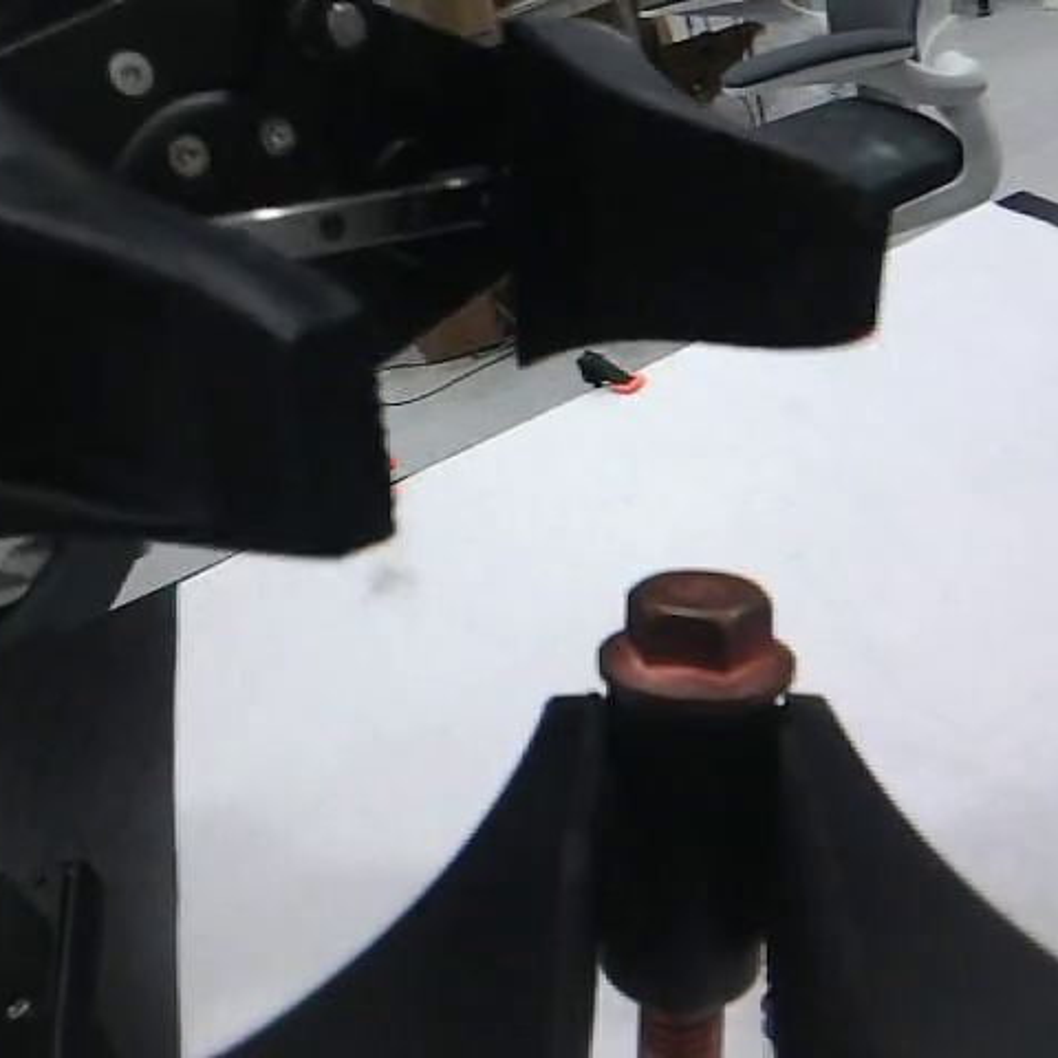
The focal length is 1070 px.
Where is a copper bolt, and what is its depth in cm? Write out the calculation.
Location: (699, 644)
Endpoints: (696, 571), (696, 704)
Apparent span = 704 - 571 = 133 px
Physical span ≈ 1.3 cm
Distance from the camera = focal length · physical span / apparent span = 1070 · 1.3 / 133 = 10.5 cm
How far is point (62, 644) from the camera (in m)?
0.651
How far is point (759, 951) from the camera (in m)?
0.113
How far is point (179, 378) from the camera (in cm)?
8.8
